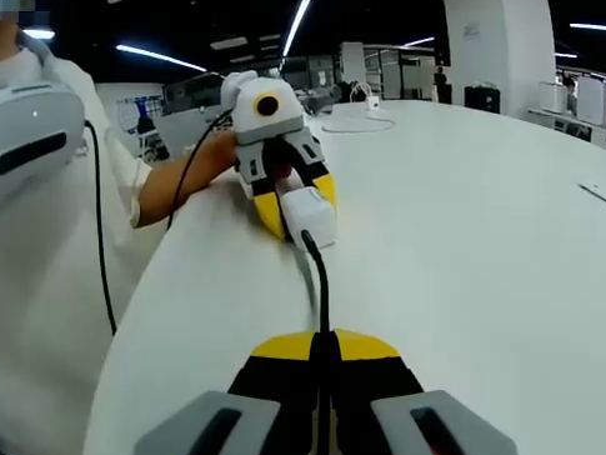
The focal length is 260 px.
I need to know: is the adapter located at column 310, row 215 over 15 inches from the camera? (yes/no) no
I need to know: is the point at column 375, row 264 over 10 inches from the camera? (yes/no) no
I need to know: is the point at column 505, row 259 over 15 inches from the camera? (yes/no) no
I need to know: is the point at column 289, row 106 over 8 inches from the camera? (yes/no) yes
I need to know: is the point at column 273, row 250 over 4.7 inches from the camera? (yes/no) yes
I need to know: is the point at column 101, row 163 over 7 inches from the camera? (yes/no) yes
